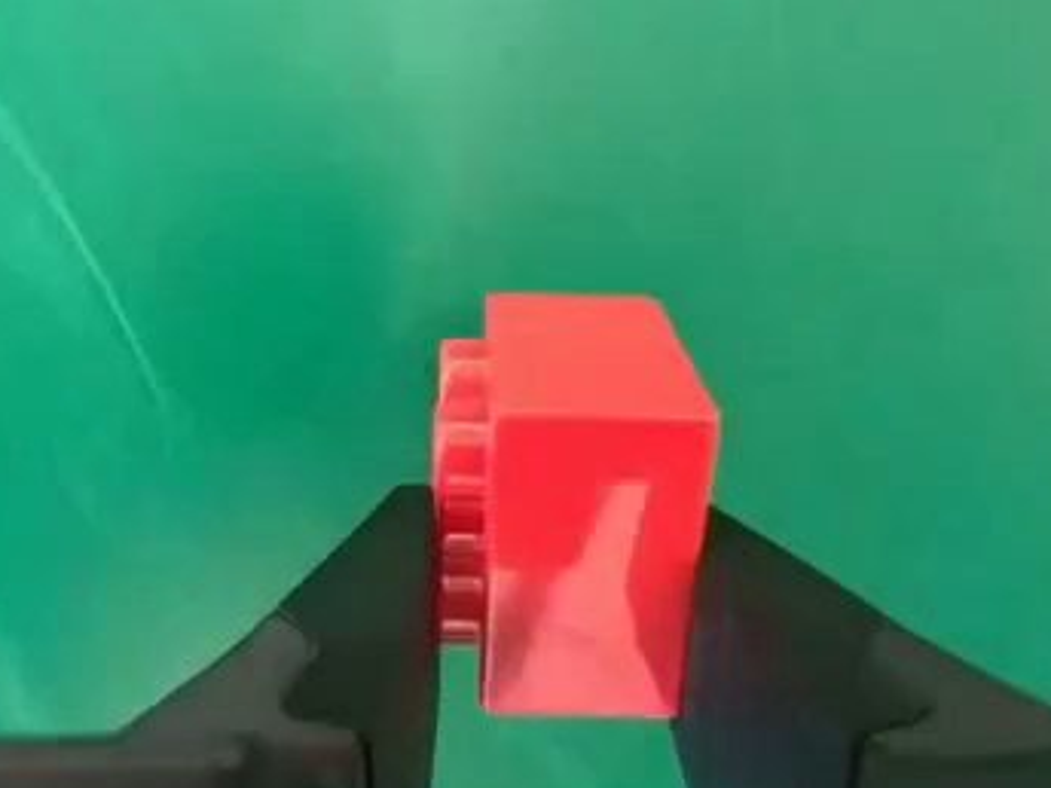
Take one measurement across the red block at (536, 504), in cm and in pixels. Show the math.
Real size ≈ 2.6 cm
Opposite edges: (439, 502), (708, 508)
Size in the image = √((708 − 439)² + (508 − 502)²) = 269 px
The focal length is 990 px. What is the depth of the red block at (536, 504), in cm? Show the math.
Distance from the camera = focal length × real size / size in the image = 990 × 2.6 / 269 = 9.6 cm
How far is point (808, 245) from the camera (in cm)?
13.9
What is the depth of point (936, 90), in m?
0.14
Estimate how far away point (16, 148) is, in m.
0.12
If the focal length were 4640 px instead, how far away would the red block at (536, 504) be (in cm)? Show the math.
Distance from the camera = focal length × real size / size in the image = 4640 × 2.6 / 269 = 44.8 cm
